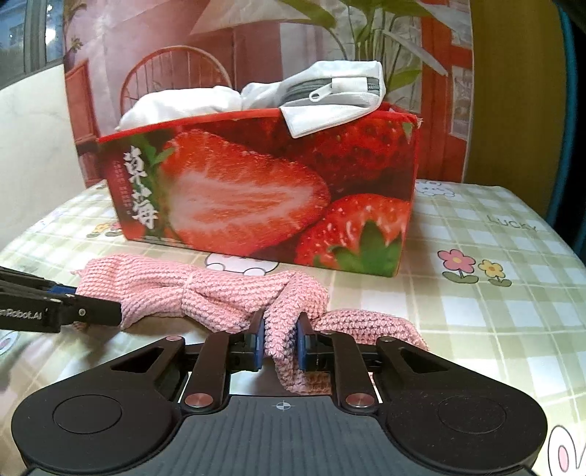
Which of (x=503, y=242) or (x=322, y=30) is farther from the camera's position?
(x=322, y=30)

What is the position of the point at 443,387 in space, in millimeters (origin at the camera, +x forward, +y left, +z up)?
(55, -41, -34)

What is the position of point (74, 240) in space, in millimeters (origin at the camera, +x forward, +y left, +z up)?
(311, 302, 21)

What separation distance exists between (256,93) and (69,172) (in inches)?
43.60

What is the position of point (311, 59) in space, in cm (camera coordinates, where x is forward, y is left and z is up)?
(44.6, -5.7, 39.3)

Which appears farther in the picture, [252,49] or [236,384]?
[252,49]

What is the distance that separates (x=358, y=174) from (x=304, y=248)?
0.256 ft

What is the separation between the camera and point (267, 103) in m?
0.216

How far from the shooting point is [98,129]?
704 millimetres

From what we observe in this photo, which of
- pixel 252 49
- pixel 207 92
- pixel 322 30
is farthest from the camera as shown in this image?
pixel 252 49

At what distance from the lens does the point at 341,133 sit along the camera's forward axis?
0.539ft

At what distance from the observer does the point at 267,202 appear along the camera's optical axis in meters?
0.212

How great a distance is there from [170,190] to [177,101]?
8.8cm

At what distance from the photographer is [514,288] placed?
0.612 feet

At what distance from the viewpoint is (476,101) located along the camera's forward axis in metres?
0.377

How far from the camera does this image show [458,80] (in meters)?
0.368

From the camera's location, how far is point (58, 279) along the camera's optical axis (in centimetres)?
23.5

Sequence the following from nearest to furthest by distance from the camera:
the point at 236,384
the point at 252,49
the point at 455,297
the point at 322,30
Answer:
1. the point at 236,384
2. the point at 455,297
3. the point at 322,30
4. the point at 252,49

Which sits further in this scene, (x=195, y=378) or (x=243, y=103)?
(x=243, y=103)

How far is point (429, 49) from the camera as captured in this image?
35.4 centimetres

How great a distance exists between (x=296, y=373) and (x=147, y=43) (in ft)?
2.680

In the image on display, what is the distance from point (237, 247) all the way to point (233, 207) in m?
0.042

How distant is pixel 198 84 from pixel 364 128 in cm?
56.6
